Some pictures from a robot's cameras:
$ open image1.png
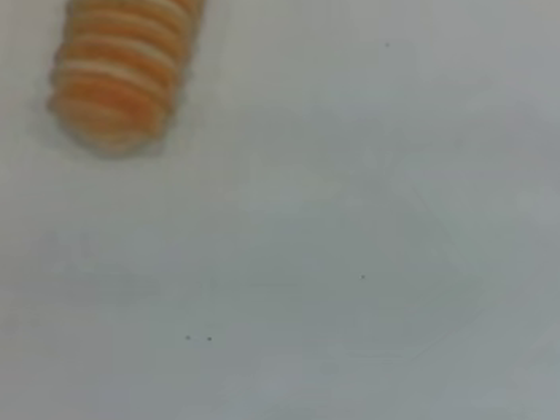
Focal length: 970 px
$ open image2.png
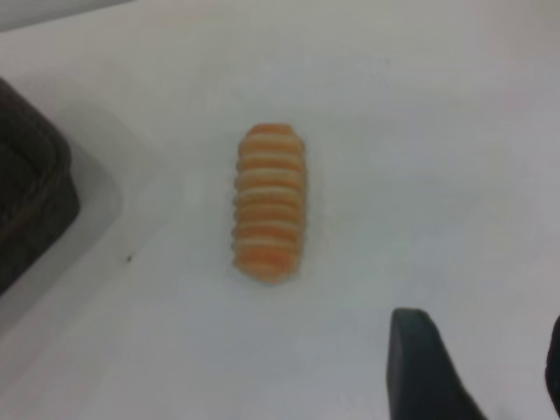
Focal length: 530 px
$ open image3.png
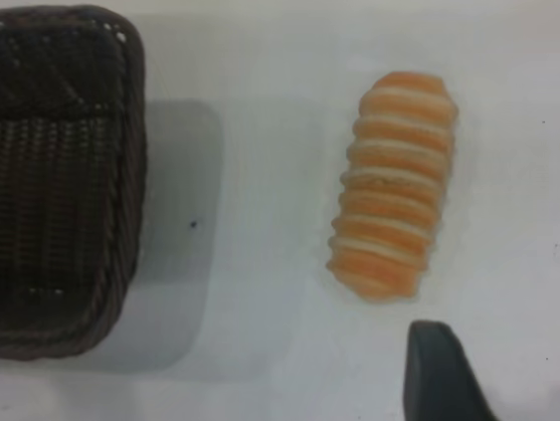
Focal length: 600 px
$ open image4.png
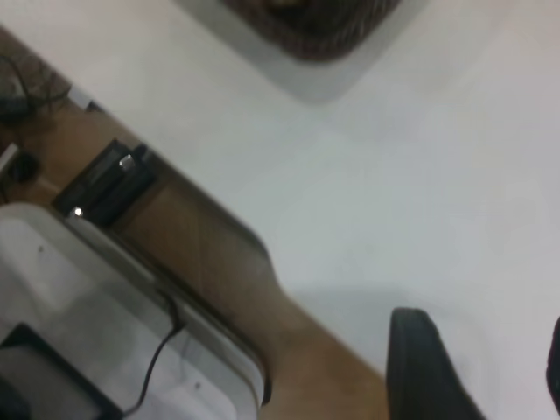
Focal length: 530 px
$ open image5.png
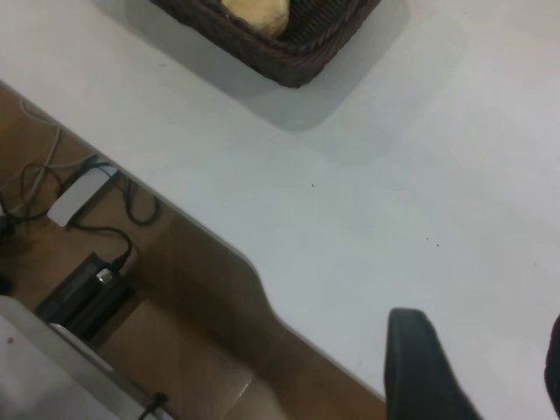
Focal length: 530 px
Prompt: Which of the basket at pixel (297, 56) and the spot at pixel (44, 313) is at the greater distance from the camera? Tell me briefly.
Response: The spot at pixel (44, 313).

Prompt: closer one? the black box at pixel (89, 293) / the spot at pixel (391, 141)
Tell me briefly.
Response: The nearer one is the spot at pixel (391, 141).

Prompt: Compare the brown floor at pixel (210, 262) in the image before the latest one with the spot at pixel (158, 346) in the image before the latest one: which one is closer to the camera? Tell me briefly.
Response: The spot at pixel (158, 346) in the image before the latest one is closer.

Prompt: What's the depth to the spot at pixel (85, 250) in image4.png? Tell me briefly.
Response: Maybe 31.5 in.

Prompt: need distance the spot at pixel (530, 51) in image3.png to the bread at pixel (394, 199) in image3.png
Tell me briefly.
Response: Around 5.9 in, point to point.

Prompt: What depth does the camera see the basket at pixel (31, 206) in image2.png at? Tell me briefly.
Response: I'd say 17.7 in.

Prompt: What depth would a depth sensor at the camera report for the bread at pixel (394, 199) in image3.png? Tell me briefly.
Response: That's 13.9 in.

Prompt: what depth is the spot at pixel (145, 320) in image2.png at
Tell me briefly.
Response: 18.4 in or so.

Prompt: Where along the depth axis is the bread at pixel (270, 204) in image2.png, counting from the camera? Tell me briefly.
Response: Somewhere near 17.4 in.

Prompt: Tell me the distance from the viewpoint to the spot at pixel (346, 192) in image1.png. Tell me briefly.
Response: About 18.9 in.

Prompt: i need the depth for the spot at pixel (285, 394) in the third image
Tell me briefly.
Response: Estimated at 14.7 in.

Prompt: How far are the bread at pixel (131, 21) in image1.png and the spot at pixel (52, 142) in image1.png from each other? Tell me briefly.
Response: Roughly 2.9 in.

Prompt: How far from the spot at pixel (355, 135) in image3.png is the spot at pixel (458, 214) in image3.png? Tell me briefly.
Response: 3.2 in or so.

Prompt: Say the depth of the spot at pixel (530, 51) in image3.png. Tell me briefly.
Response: Close to 16.0 in.

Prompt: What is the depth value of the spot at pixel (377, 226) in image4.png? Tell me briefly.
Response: 17.7 in.

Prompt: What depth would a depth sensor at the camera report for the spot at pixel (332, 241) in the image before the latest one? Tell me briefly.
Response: 17.7 in, roughly.

